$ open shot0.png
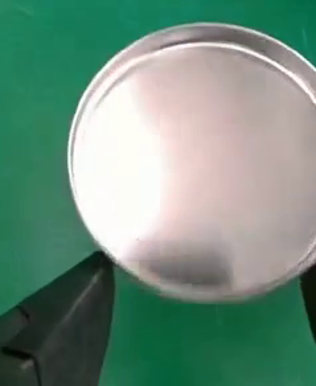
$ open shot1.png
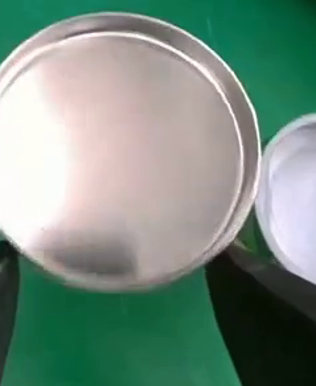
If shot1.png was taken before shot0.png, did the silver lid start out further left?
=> Yes.
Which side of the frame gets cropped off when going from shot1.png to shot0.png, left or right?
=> Right.
